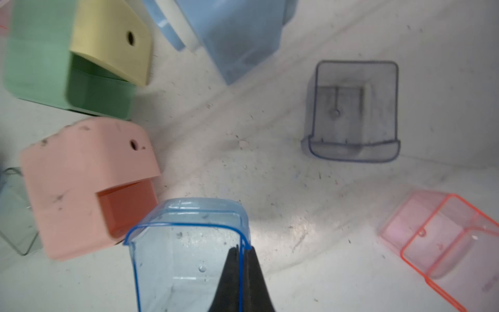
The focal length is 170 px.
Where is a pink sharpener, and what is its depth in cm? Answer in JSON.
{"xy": [86, 183], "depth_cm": 10.7}
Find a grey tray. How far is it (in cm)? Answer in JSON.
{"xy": [351, 113], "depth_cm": 13.9}
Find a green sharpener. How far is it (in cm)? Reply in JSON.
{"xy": [40, 54], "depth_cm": 10.9}
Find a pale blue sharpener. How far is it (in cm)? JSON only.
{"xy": [237, 32], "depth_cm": 9.2}
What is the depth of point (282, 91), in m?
0.145
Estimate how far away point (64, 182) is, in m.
0.109
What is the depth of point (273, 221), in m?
0.149
